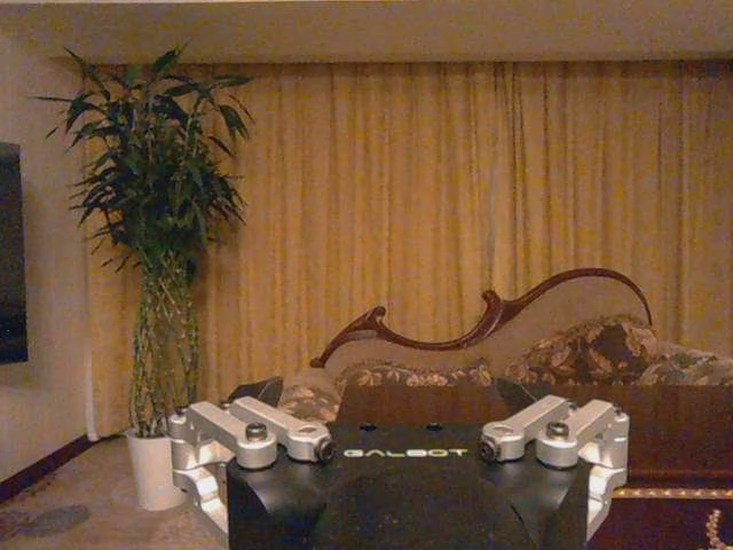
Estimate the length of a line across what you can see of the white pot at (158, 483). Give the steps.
Physical span ~ 34.5 cm
Edges: (151, 437), (163, 509)
Span in the image = sqrt((163 - 151)**2 + (509 - 437)**2) = 73 px
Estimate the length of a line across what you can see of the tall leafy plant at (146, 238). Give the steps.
Physical span ~ 200.2 cm
Edges: (143, 65), (151, 435)
Span in the image = sqrt((151 - 143)**2 + (435 - 65)**2) = 370 px
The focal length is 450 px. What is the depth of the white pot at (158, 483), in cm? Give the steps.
Distance from the camera = focal length * physical span / span in the image = 450 * 34.5 / 73 = 212.7 cm
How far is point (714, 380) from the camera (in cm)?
150.3
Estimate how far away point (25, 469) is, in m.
2.27
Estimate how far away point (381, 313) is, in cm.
226.8
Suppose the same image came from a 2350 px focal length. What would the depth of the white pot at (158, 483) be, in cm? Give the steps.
Distance from the camera = focal length * physical span / span in the image = 2350 * 34.5 / 73 = 1110.6 cm
